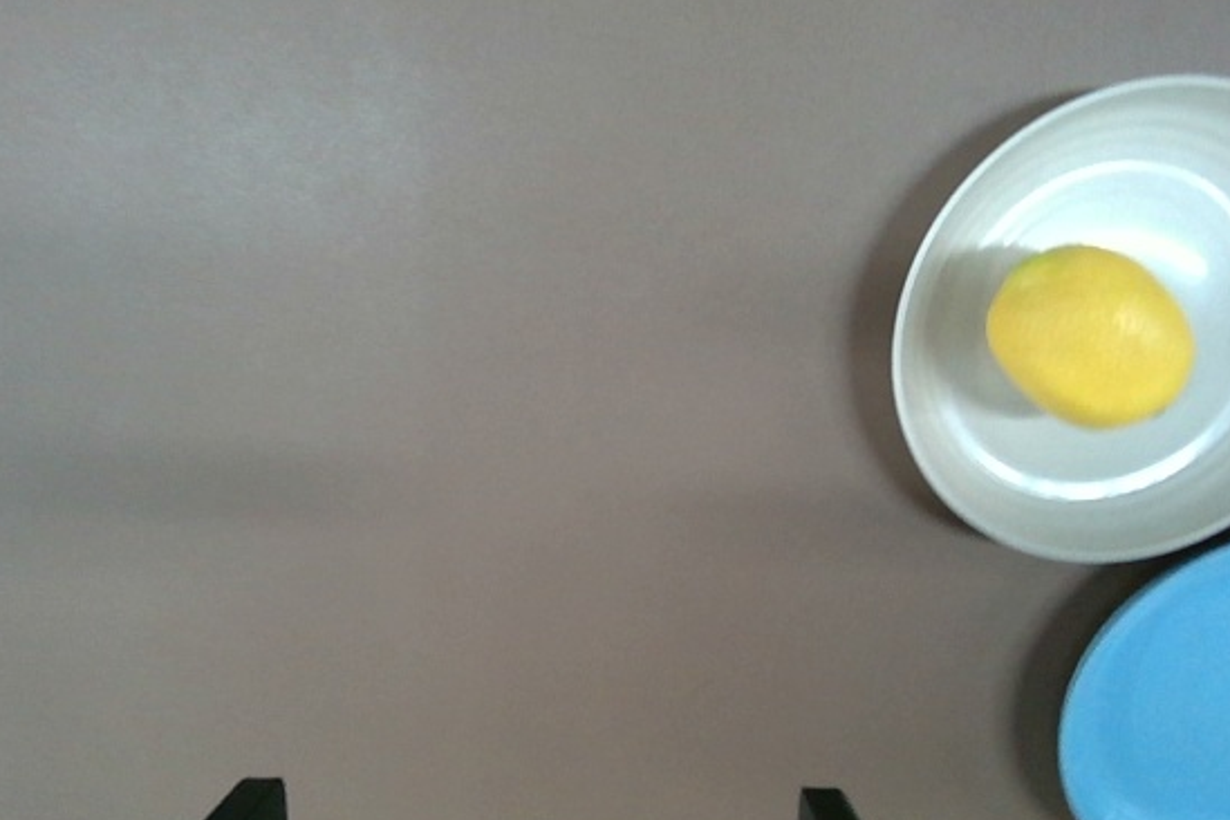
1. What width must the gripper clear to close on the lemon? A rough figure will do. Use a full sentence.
Side to side, the width of the lemon is about 78 mm.
